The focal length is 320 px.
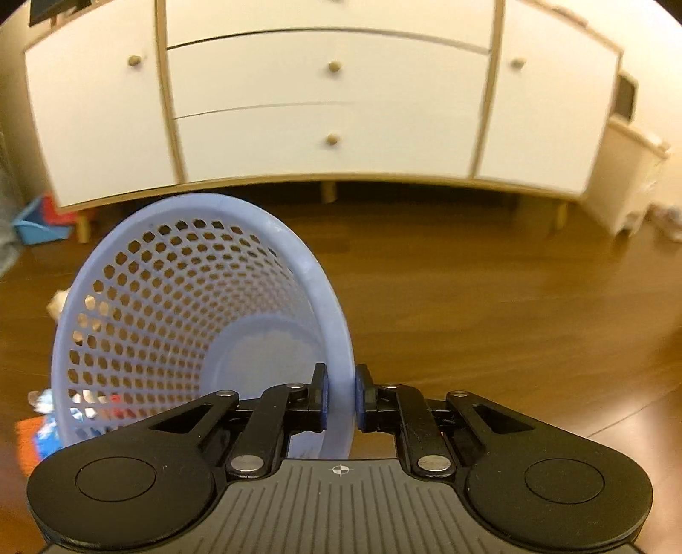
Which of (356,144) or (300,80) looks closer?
(300,80)

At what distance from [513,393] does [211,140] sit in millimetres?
661

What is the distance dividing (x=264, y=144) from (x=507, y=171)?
0.523 m

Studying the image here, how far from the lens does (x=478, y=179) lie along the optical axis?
0.615m

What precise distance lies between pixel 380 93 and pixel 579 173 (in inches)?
22.65

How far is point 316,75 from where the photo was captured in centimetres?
44.0

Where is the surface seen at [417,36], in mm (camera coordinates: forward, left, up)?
(396, -138, 450)

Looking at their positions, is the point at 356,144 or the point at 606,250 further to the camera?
the point at 606,250

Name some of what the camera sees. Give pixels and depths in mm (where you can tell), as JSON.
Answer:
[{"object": "lavender mesh basket", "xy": [179, 298]}, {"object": "white sideboard", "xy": [333, 107], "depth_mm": 486}]

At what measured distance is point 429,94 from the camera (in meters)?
0.478

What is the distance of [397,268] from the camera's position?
2.017ft

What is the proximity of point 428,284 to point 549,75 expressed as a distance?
54.4 cm

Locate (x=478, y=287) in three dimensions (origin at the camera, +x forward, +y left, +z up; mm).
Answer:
(579, -274, 18)

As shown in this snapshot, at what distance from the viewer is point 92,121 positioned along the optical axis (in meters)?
0.398

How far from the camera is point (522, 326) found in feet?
1.663

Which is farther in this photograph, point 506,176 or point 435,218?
point 435,218

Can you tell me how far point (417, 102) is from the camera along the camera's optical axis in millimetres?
488

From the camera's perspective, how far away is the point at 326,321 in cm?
11.6
